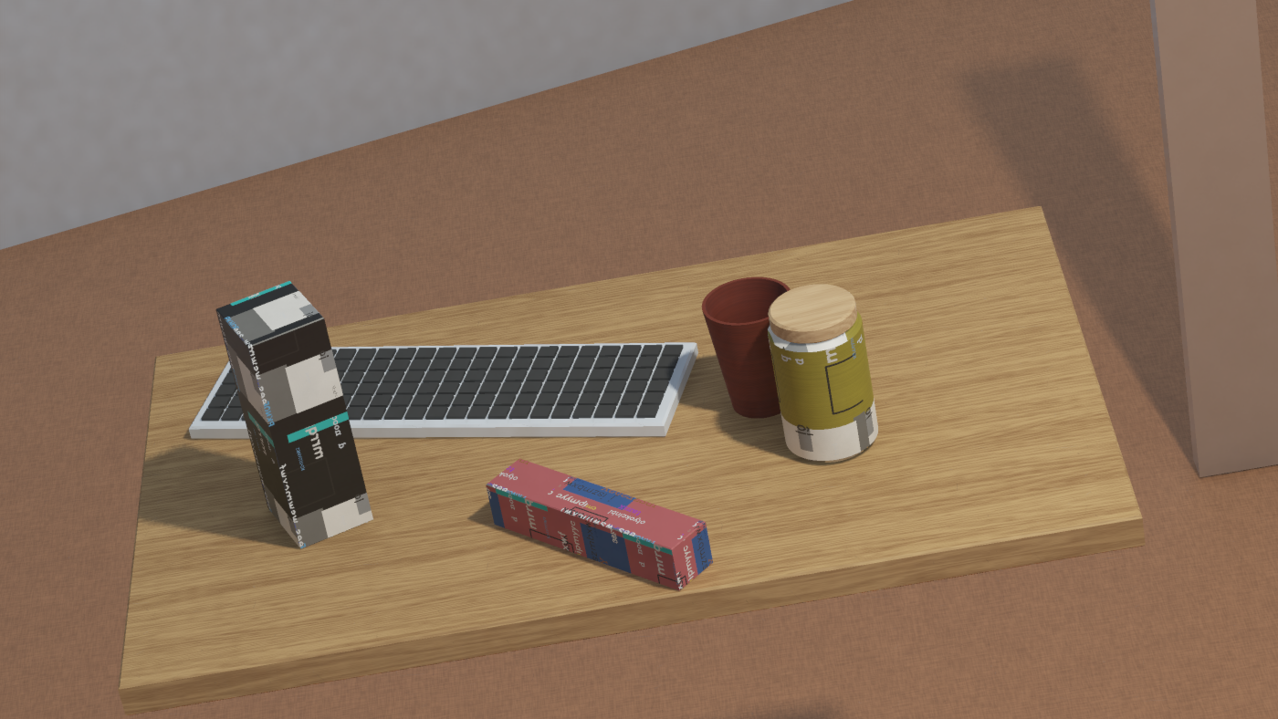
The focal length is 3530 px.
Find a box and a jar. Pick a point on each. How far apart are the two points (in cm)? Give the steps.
Box: at (295, 413), depth: about 288.0 cm
Jar: at (822, 373), depth: about 286.8 cm
Offset across the image: about 43.0 cm
Depth offset = 288.0 - 286.8 = 1.2 cm
Total distance = sqrt(offset across the image^2 + depth offset^2) = sqrt(43.0^2 + 1.2^2) = 43.0 cm
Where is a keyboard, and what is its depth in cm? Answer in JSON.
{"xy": [491, 391], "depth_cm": 306.9}
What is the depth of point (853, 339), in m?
2.87
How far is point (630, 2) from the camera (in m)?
5.64
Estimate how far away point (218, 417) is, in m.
3.11
